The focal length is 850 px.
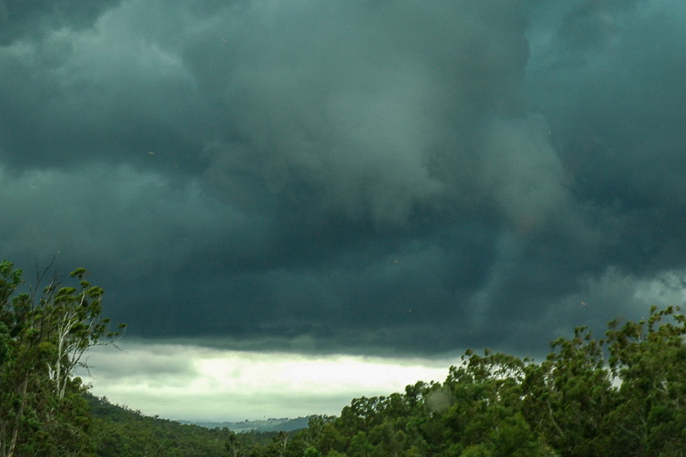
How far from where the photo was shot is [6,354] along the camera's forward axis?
133 ft

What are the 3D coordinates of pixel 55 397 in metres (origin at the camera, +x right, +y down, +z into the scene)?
(-21.60, 12.68, 65.04)

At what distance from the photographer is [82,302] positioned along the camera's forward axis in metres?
68.8

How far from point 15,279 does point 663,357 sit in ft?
184

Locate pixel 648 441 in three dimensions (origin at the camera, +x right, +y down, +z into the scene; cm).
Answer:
(2685, 1872, 7335)

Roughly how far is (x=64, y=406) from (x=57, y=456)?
7105 millimetres

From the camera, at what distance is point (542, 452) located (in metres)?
69.5

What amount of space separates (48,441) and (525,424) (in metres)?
38.0

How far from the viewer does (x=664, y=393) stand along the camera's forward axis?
7377cm

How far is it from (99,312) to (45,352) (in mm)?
14708

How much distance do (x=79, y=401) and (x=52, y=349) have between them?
19.8 m

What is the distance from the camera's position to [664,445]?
239 feet

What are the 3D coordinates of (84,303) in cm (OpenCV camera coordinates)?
(-2063, 598, 6907)

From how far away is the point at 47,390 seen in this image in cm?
6491

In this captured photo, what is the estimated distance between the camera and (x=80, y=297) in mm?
68323

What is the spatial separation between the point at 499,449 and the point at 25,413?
32.9m

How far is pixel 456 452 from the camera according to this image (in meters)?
66.1

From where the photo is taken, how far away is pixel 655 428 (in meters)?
72.1

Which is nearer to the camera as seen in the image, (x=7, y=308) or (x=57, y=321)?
(x=7, y=308)
